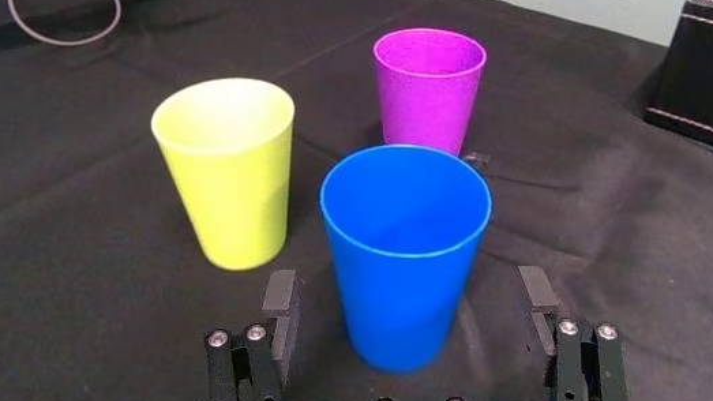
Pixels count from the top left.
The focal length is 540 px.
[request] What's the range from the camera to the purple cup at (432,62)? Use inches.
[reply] 13.5 in
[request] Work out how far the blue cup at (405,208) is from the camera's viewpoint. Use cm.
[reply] 24.1 cm
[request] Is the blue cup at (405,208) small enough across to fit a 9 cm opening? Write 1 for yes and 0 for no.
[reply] 1
